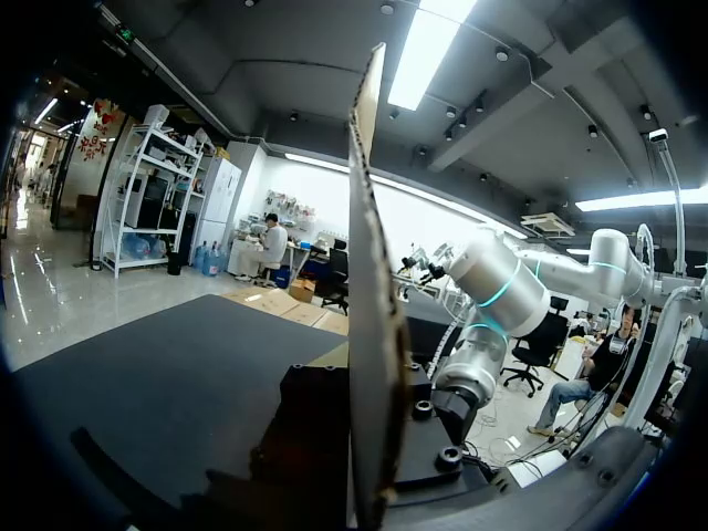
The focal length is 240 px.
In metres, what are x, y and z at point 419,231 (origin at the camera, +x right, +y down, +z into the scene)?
(1.443, -0.628, 5.146)

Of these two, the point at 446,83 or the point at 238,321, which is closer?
the point at 238,321

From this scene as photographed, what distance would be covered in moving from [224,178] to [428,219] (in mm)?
4379

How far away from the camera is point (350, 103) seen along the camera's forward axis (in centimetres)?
332.4

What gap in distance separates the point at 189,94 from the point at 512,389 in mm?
6002

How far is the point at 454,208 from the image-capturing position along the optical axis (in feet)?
17.005

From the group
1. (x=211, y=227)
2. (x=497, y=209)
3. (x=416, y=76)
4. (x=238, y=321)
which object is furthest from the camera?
(x=497, y=209)

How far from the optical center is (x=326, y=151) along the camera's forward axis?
4.371 metres

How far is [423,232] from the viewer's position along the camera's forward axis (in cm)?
515.2

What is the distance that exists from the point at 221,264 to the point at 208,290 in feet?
3.120

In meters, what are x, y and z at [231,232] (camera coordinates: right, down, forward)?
(-2.426, -0.518, 4.089)

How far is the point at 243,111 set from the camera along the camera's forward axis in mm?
3516

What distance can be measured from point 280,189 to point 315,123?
1.669 metres

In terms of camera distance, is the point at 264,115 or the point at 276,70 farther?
the point at 264,115

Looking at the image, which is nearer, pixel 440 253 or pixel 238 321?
pixel 238 321

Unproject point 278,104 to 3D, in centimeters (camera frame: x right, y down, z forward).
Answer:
(-154.1, -306.6, 370.2)

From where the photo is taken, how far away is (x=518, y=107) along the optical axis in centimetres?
161.5

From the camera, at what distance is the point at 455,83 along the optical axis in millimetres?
2088

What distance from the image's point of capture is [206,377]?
0.295 metres

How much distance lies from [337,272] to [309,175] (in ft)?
8.533

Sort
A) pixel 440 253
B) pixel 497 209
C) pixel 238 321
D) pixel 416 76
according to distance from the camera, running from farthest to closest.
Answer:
pixel 497 209 → pixel 440 253 → pixel 416 76 → pixel 238 321

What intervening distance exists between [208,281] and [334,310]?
6.519 ft

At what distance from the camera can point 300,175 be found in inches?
193.67
